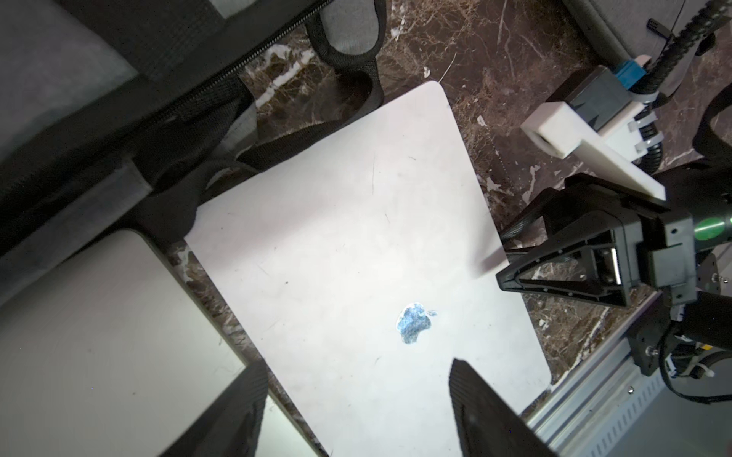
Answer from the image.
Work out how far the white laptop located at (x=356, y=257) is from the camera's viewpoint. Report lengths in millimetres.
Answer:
190 mm.
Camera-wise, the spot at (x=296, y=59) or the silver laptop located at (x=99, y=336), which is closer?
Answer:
The silver laptop located at (x=99, y=336).
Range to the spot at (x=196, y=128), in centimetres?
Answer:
14.1 cm.
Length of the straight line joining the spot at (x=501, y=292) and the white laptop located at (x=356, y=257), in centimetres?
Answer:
14.8 cm.
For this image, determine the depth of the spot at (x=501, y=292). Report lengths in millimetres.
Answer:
239 mm.
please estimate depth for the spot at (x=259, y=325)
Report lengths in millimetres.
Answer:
170 mm.
